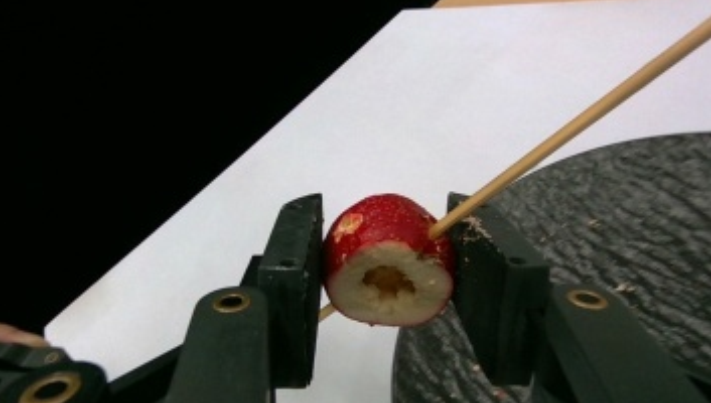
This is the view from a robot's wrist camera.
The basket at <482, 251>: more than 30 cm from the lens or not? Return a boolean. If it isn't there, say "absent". absent
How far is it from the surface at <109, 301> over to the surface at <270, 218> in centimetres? Approximately 17.3 cm.
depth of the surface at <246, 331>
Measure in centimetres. Approximately 6.0 cm.
